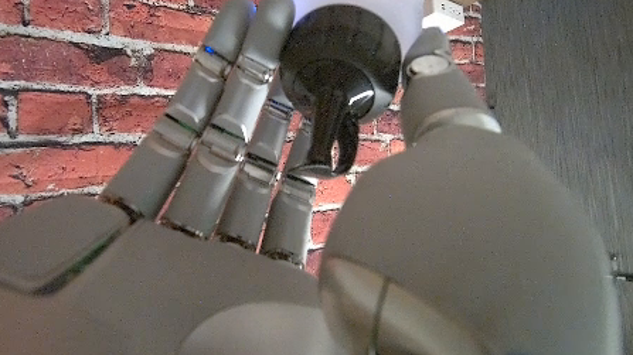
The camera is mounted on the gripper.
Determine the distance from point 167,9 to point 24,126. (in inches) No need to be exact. 10 in
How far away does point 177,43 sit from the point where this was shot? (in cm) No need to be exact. 49 cm
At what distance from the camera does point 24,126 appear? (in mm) 367 mm
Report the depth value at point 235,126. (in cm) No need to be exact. 10 cm
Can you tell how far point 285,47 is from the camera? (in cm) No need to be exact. 11 cm
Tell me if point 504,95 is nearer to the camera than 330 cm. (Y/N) Y
